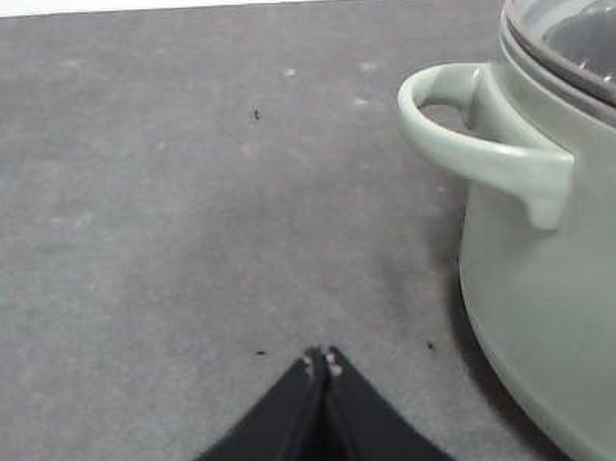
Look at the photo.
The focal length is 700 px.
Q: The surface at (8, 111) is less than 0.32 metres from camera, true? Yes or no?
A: No.
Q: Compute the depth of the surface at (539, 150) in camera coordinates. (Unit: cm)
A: 18.8
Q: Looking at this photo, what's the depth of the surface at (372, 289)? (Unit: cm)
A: 33.5
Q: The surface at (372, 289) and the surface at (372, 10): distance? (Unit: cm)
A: 44.5
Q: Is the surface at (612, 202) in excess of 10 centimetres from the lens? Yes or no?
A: Yes.
